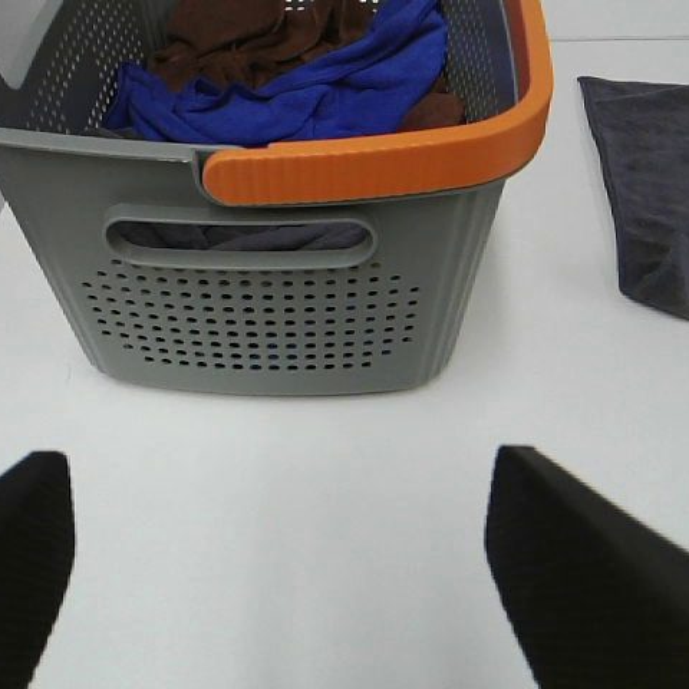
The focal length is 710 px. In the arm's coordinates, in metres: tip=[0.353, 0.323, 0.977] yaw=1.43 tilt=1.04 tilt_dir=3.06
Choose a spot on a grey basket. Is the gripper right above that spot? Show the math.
Grey basket: pixel (362, 319)
Spot straight below the gripper: below the picture
Error right in the picture ≈ 0.032 m
Error up in the picture ≈ 0.170 m
Picture right, in the arm's axes = (cos(yaw), sin(yaw)) = (cos(1.43), sin(1.43)) = (0.140, 0.990)
Picture up, in the arm's axes = (-sin(yaw), cos(yaw)) = (-0.990, 0.140)
Move = error right * picture right + error up * picture up = 0.032 * (0.140, 0.990) + 0.170 * (-0.990, 0.140) = (-0.164, 0.055) m
Goal = tip + move = (0.353, 0.323) + (-0.164, 0.055) = (0.189, 0.378) m
Length of the move = sqrt((-0.164)^2 + 0.055^2) = 0.173 m
Lined up (within 0.02 m)? 0.173 >= 0.02, so no
